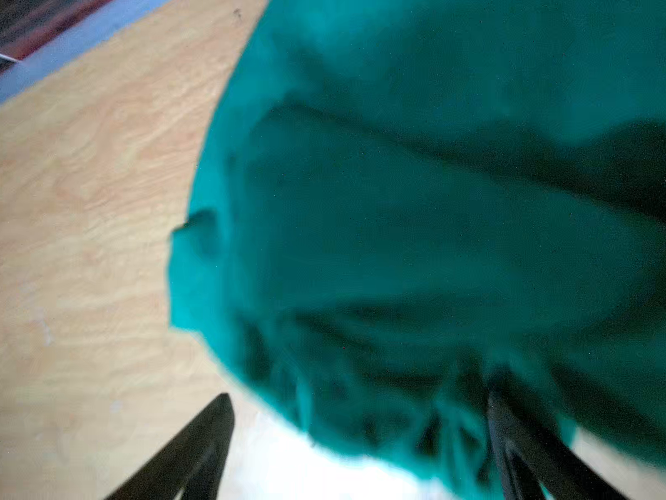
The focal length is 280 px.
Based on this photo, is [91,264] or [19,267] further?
[19,267]

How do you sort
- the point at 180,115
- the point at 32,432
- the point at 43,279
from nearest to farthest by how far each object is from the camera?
the point at 180,115, the point at 43,279, the point at 32,432

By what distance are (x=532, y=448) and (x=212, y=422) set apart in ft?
0.28

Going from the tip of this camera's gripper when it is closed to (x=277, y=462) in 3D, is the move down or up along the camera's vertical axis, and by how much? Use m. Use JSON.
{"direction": "down", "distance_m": 0.063}

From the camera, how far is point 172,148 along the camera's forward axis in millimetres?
165

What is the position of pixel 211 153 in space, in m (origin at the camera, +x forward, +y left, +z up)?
(0.150, 0.063, 0.047)

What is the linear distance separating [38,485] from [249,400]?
0.22 metres

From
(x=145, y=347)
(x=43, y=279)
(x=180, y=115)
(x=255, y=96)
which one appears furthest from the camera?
(x=43, y=279)

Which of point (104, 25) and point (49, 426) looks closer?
point (104, 25)

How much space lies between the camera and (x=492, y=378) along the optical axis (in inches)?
3.65

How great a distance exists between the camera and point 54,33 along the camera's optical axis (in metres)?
0.19

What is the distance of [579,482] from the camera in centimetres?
5.6

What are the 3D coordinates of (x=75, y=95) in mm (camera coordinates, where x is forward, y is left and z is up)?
(187, 162, 92)

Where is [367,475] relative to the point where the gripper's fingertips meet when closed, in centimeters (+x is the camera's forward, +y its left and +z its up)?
(4.9, -1.3, -5.9)

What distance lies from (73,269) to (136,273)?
2.25 inches

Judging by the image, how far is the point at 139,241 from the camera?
180 mm

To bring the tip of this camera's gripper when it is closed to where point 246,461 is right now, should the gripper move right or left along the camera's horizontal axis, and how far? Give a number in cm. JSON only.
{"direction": "left", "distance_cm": 5.5}

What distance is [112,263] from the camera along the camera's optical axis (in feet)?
0.62

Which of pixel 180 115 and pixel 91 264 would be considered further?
pixel 91 264

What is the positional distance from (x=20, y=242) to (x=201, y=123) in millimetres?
176

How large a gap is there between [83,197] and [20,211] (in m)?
0.07

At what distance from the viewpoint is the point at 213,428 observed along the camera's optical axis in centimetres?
8.6

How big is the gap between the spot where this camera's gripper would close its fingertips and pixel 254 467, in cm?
11.1

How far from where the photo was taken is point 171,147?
166mm

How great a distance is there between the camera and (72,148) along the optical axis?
0.631ft

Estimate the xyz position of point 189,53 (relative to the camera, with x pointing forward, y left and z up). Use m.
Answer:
(0.156, 0.077, 0.100)

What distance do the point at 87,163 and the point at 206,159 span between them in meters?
0.10
